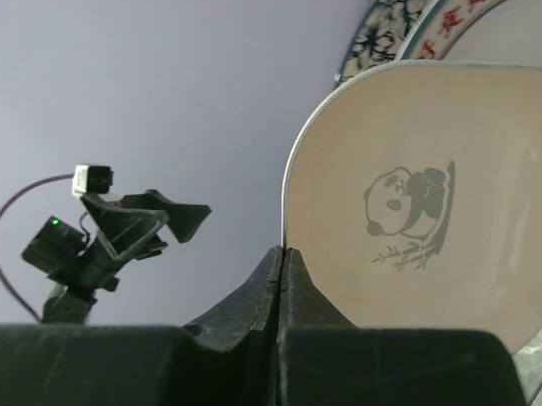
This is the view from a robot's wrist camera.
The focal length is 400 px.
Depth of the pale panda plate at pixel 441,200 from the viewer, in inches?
7.2 in from the camera.
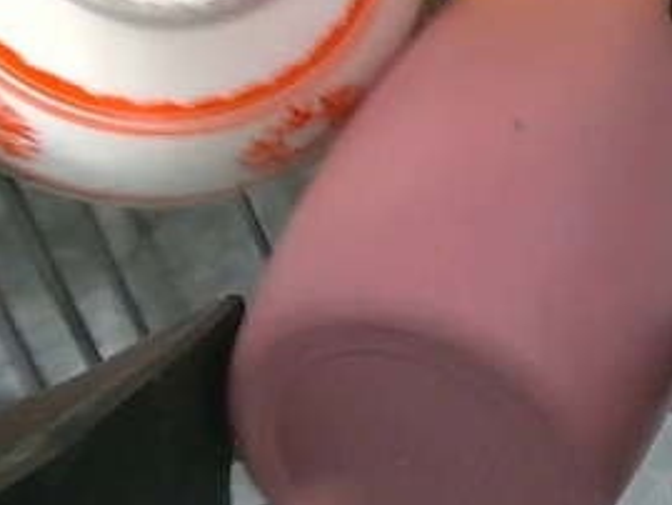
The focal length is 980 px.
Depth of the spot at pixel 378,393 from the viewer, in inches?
5.0 in from the camera.
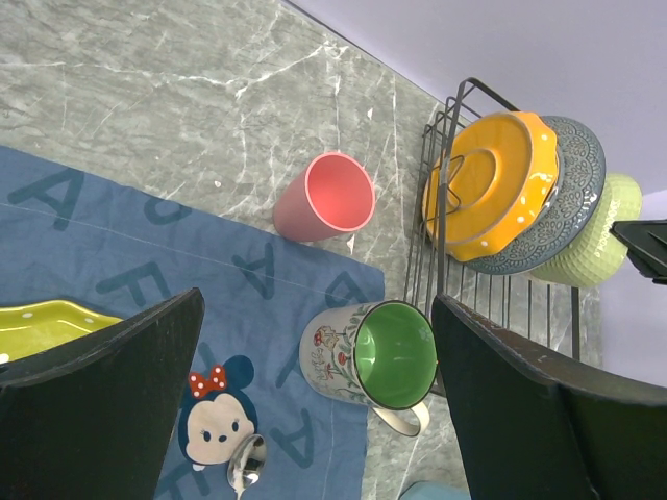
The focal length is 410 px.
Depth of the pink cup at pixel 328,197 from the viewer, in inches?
17.6 in from the camera.
